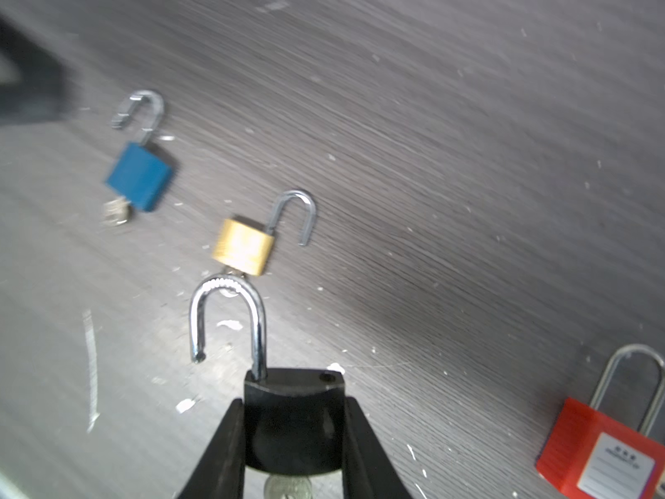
Q: How far from the camera would you say the spot at pixel <185, 388> is (metres)?
A: Around 0.179 meters
Q: Determine the distance from the spot at pixel <136, 408> to the spot at pixel <185, 388>. Use metres.
A: Around 0.039 meters
Q: what is distance of the spot at pixel <468, 392> to the camera
Use metres.
A: Around 0.186 meters
Q: Tell me the distance from the camera to the spot at pixel <326, 236>. Use metres.
A: Around 0.190 meters
Q: Could you work out the distance between the spot at pixel <468, 392> and the spot at pixel <444, 265> (metres)?
A: Around 0.074 meters
